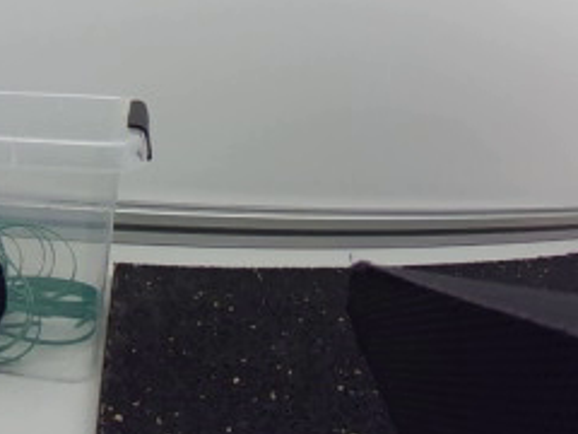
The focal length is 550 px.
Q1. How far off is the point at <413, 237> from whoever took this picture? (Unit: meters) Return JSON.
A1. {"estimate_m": 0.690}

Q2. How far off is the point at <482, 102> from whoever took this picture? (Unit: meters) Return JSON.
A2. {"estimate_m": 0.702}

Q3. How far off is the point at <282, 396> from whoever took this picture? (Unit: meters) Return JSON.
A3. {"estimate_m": 0.358}

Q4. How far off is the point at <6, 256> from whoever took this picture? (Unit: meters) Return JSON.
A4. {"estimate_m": 0.297}

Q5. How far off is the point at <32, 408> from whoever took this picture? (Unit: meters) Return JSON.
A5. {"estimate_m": 0.311}

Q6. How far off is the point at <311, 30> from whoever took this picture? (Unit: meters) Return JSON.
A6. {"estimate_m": 0.609}

